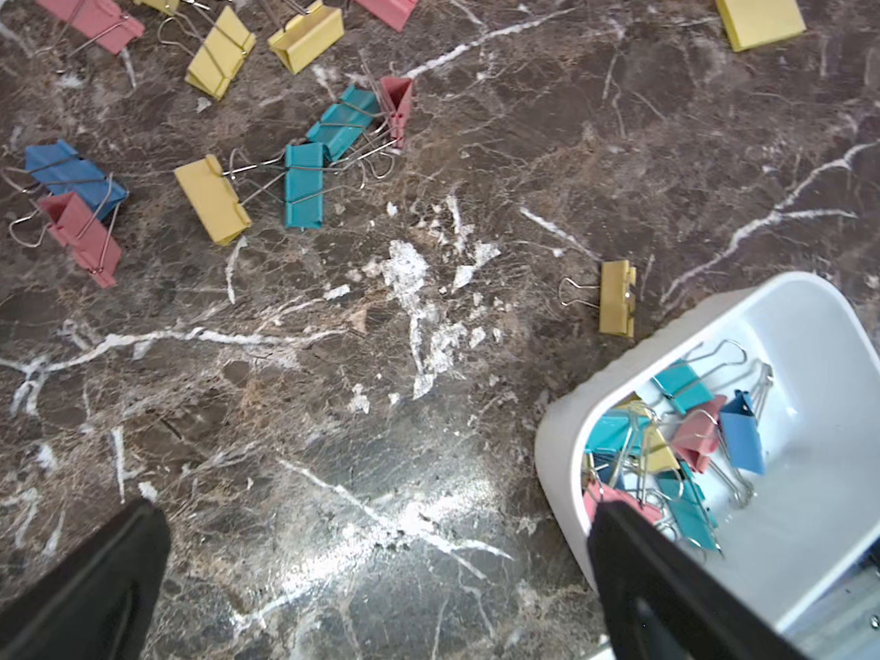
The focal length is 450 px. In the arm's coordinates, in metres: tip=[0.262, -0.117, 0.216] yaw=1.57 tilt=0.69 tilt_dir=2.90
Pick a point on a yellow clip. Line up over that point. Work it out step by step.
Yellow clip: at (202, 182)
Spot straight below the gripper: (316, 417)
Offset right in the image: about -0.075 m
Offset up in the image: about 0.137 m
Image right, in the arm's axes = (cos(yaw), sin(yaw)) = (cos(1.57), sin(1.57)) = (0.001, 1.000)
Image up, in the arm's axes = (-sin(yaw), cos(yaw)) = (-1.000, 0.001)
Move = offset right * image right + offset up * image up = -0.075 * (0.001, 1.000) + 0.137 * (-1.000, 0.001) = (-0.137, -0.075) m
New position = tip + move = (0.262, -0.117) + (-0.137, -0.075) = (0.125, -0.192) m
Distance to move = sqrt((-0.137)^2 + (-0.075)^2) = 0.156 m
Already lined up (within 0.02 m)? 0.156 >= 0.02, so no
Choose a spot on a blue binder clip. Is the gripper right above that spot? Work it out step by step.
Blue binder clip: at (305, 157)
Spot straight below the gripper: (316, 417)
Offset right in the image: about -0.012 m
Offset up in the image: about 0.159 m
Image right, in the arm's axes = (cos(yaw), sin(yaw)) = (cos(1.57), sin(1.57)) = (0.001, 1.000)
Image up, in the arm's axes = (-sin(yaw), cos(yaw)) = (-1.000, 0.001)
Move = offset right * image right + offset up * image up = -0.012 * (0.001, 1.000) + 0.159 * (-1.000, 0.001) = (-0.159, -0.012) m
New position = tip + move = (0.262, -0.117) + (-0.159, -0.012) = (0.103, -0.129) m
Distance to move = sqrt((-0.159)^2 + (-0.012)^2) = 0.159 m
Lined up (within 0.02 m)? 0.159 >= 0.02, so no
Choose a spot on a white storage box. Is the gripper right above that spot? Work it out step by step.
White storage box: at (835, 429)
Spot straight below the gripper: (316, 417)
Offset right in the image: about 0.386 m
Offset up in the image: about -0.014 m
Image right, in the arm's axes = (cos(yaw), sin(yaw)) = (cos(1.57), sin(1.57)) = (0.001, 1.000)
Image up, in the arm's axes = (-sin(yaw), cos(yaw)) = (-1.000, 0.001)
Move = offset right * image right + offset up * image up = 0.386 * (0.001, 1.000) + (-0.014) * (-1.000, 0.001) = (0.014, 0.386) m
New position = tip + move = (0.262, -0.117) + (0.014, 0.386) = (0.276, 0.269) m
Distance to move = sqrt(0.014^2 + 0.386^2) = 0.386 m
Lined up (within 0.02 m)? 0.386 >= 0.02, so no
